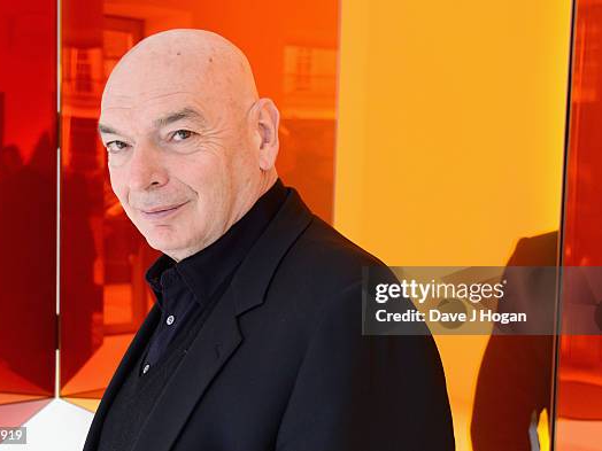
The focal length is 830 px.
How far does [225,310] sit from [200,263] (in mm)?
126

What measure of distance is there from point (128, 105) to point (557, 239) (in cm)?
147

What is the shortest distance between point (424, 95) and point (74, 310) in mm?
1317

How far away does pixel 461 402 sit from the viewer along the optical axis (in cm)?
242

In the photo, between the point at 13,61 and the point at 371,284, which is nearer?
the point at 371,284

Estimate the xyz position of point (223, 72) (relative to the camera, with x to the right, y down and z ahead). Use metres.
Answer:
(-0.12, -0.23, 1.25)

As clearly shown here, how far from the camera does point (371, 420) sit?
1094 mm

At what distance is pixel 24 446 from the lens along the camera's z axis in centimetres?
262

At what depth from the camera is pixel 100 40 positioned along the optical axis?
2.58 metres

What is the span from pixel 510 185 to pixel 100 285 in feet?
4.33

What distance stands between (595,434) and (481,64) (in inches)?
42.8

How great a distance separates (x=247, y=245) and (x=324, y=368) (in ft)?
0.90

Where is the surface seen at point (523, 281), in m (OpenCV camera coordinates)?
(0.62, 0.16, 2.33)

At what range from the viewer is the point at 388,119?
235cm

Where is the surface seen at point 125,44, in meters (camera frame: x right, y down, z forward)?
(-0.53, -0.55, 2.54)

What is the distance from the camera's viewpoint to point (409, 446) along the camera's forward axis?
1.12 meters

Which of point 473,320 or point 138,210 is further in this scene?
point 473,320

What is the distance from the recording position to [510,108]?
7.66ft

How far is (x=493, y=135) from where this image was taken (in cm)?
235

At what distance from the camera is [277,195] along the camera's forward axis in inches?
50.4
